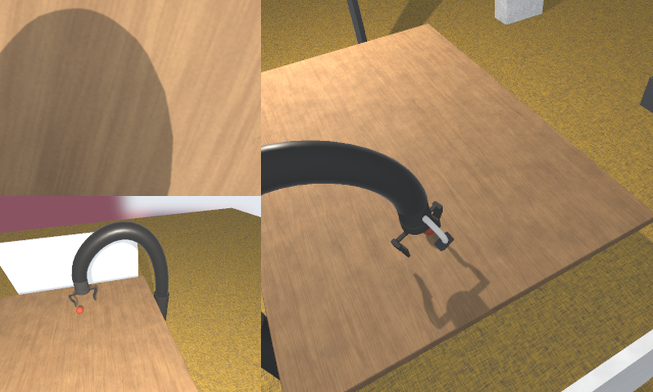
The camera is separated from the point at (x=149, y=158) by 12.8 centimeters.
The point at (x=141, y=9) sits 11.3 centimeters from the camera.
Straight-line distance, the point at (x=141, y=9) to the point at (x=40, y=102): 2.9 centimeters.
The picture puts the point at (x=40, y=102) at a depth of 12.7 centimeters.
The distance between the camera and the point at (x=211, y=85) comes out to 11.7 centimeters.
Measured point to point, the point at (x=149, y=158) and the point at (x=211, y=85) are 2.1 centimeters apart.
